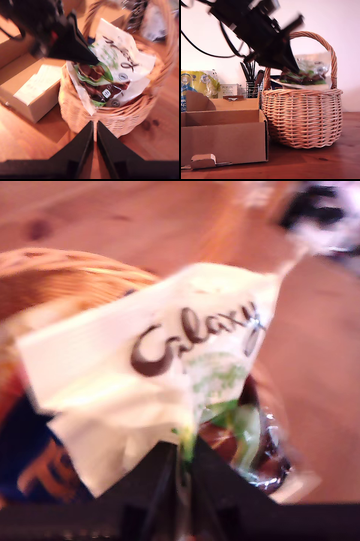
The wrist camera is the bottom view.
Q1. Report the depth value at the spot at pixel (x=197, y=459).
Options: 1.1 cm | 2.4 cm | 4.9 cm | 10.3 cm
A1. 10.3 cm

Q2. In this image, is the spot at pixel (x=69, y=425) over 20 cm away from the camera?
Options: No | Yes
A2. No

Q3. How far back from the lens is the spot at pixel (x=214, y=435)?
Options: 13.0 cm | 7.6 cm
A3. 13.0 cm

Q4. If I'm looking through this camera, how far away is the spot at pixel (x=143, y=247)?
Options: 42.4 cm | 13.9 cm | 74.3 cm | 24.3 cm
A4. 42.4 cm

